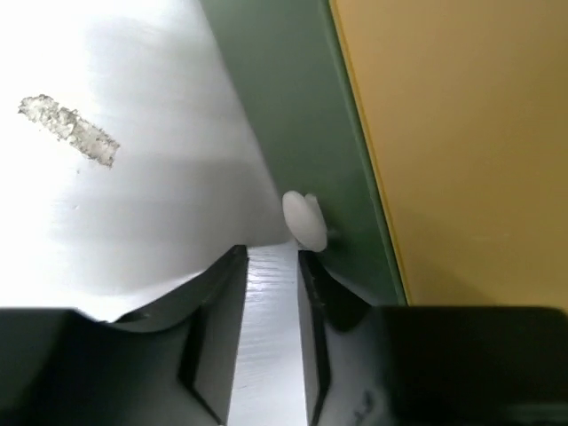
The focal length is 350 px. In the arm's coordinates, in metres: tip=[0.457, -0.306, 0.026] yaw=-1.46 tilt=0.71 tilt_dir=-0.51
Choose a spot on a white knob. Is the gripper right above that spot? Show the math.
White knob: at (303, 212)
Spot straight below the gripper: (264, 249)
Gap right in the picture ≈ -0.004 m
Gap up in the picture ≈ 0.031 m
Picture right, in the arm's axes = (cos(yaw), sin(yaw)) = (cos(-1.46), sin(-1.46)) = (0.111, -0.994)
Picture up, in the arm's axes = (-sin(yaw), cos(yaw)) = (0.994, 0.111)
Move = gap right × picture right + gap up × picture up = -0.004 × (0.111, -0.994) + 0.031 × (0.994, 0.111) = (0.030, 0.007) m
Target = tip + move = (0.457, -0.306) + (0.030, 0.007) = (0.487, -0.299) m
Distance to move = √(0.030² + 0.007²) = 0.031 m
Lined up (within 0.02 m)? 0.031 ≥ 0.02, so no
